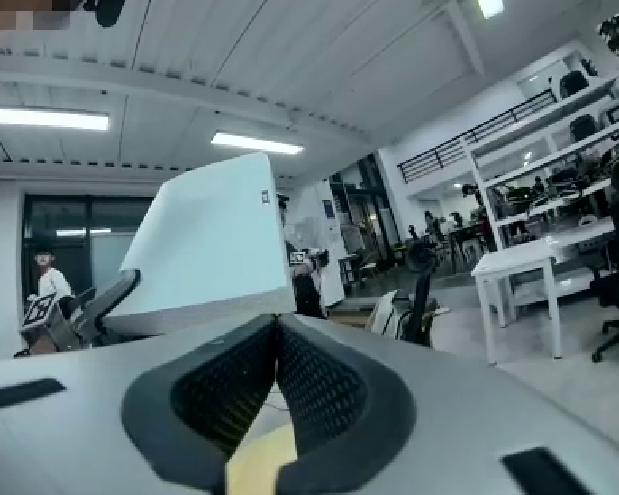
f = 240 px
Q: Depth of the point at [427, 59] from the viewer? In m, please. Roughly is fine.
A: 2.3 m.
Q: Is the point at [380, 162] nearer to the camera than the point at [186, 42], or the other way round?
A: The point at [186, 42] is closer to the camera.
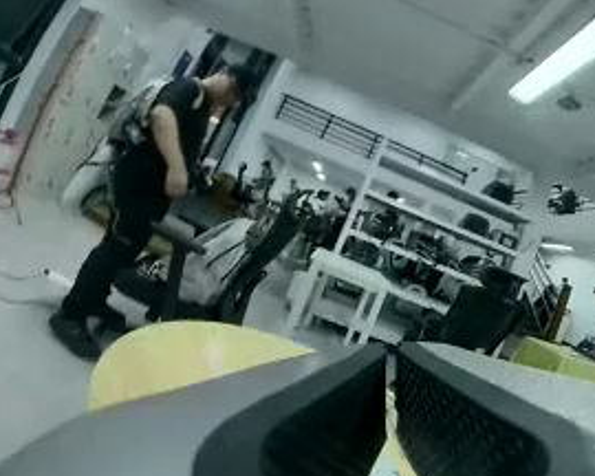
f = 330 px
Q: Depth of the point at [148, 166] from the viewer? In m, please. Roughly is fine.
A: 1.7 m.
